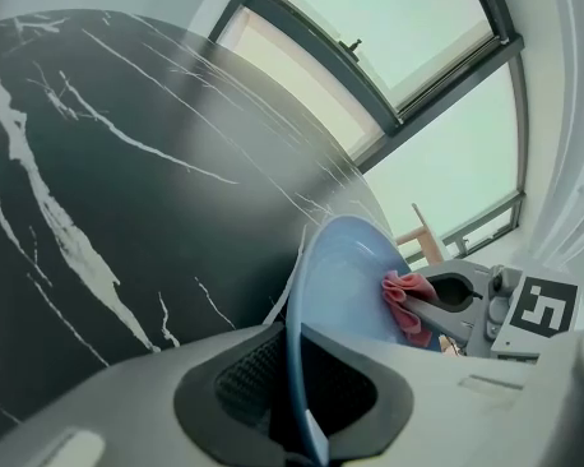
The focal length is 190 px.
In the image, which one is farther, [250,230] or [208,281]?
[250,230]

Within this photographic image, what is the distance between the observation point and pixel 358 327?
15.7cm

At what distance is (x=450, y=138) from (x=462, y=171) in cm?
37.8

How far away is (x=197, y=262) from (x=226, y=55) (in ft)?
1.608

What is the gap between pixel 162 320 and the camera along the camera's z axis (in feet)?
0.246

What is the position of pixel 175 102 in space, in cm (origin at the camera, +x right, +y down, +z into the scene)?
(-11.4, -12.9, 15.1)

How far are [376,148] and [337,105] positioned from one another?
30.5 cm

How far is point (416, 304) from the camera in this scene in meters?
0.187

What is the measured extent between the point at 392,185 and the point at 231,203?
4.311ft

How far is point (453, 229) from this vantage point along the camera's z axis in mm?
1742

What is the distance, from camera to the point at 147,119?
0.119 metres

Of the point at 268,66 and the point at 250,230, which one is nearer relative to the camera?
the point at 250,230

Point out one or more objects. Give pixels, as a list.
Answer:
- large window (416, 24)

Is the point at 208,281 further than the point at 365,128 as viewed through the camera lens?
No

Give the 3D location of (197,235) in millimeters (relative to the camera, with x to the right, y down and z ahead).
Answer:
(-57, 1, 109)

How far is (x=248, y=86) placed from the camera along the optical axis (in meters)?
0.296

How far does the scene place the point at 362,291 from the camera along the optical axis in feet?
0.596

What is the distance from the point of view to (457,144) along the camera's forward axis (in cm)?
94.4
